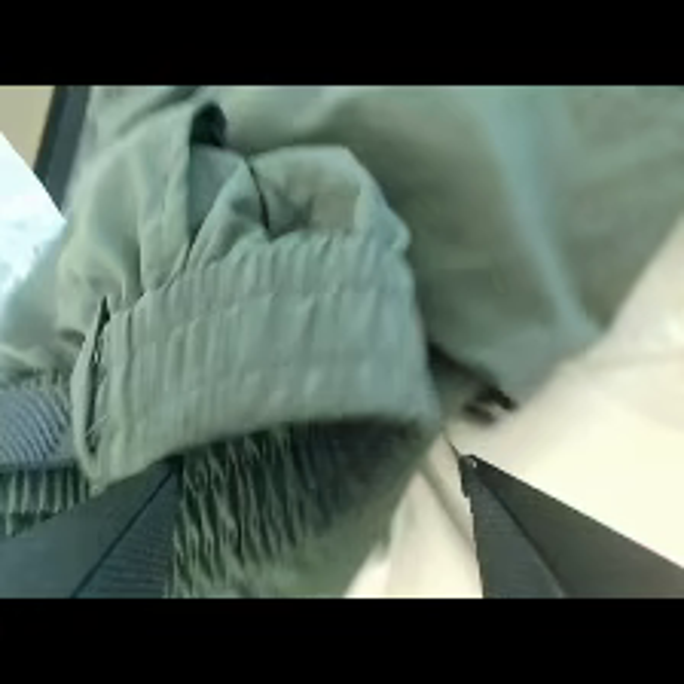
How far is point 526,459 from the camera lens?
29.8 cm

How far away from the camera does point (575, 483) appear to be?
28.8 centimetres

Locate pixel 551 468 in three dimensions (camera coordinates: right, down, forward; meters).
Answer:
(0.093, 0.046, 0.293)

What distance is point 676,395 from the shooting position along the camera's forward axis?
270mm

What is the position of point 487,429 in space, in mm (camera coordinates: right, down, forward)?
(70, 31, 306)

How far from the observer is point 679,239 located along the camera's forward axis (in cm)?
27.4

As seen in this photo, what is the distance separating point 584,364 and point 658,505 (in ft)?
0.191

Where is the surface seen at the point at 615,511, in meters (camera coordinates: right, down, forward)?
(0.113, 0.060, 0.278)

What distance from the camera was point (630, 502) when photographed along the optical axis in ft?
0.906

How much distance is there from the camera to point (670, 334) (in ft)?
0.892

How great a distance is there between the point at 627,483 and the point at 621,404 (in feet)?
0.099

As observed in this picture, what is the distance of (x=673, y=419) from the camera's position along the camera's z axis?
0.271 m

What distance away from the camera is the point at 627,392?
28.0 cm

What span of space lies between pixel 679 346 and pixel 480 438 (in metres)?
0.084

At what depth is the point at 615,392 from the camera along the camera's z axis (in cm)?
28.2
